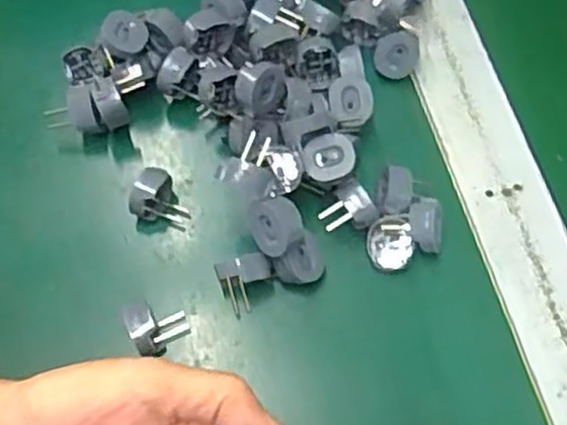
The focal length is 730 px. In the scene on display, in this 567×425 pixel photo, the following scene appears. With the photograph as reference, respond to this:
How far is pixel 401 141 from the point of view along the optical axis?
0.44m

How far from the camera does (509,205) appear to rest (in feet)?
1.37

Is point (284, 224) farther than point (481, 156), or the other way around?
point (481, 156)

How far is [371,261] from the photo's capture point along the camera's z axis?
15.81 inches

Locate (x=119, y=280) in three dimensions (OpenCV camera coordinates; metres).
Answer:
(-0.090, 0.038, 0.399)

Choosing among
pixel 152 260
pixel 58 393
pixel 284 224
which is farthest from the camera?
pixel 152 260

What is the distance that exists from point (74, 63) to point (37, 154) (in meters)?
0.06

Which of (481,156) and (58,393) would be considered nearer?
(58,393)

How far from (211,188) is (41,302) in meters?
0.11

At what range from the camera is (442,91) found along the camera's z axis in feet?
1.46

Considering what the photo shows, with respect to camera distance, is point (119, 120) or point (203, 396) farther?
point (119, 120)

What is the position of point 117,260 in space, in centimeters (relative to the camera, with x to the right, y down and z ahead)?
(-9.2, 2.7, 40.4)

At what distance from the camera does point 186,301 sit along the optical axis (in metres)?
0.39

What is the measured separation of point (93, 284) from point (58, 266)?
0.02 meters

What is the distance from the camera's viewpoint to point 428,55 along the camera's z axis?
0.46 m

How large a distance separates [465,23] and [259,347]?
24.0 centimetres

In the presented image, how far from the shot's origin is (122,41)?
1.336 feet

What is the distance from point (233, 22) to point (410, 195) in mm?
144

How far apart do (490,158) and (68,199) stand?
24.7 centimetres

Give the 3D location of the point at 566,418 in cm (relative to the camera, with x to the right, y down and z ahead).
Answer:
(14.5, 10.6, 37.4)

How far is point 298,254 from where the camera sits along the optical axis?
15.19 inches

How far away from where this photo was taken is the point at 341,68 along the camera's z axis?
420 millimetres

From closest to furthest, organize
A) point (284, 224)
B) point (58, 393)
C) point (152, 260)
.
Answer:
point (58, 393), point (284, 224), point (152, 260)
